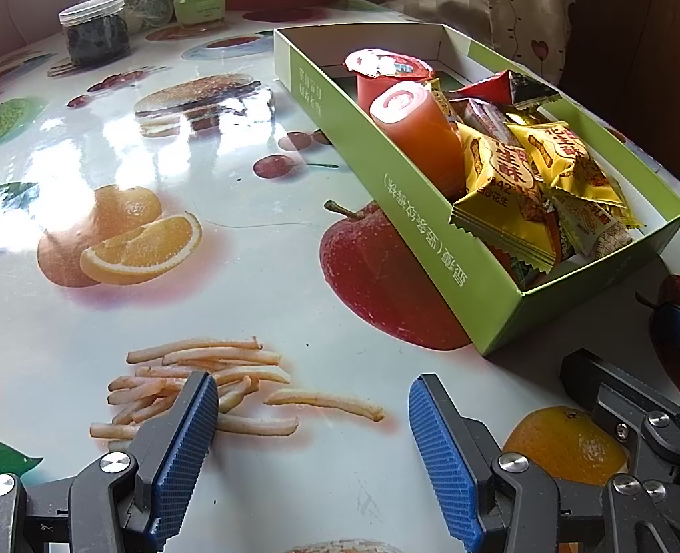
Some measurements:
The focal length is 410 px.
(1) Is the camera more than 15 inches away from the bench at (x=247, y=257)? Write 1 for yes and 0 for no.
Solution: 0
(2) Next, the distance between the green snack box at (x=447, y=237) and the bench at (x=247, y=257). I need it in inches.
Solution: It's about 3.0 inches.
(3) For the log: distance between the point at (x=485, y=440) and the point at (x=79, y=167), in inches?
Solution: Somewhere around 9.3 inches.
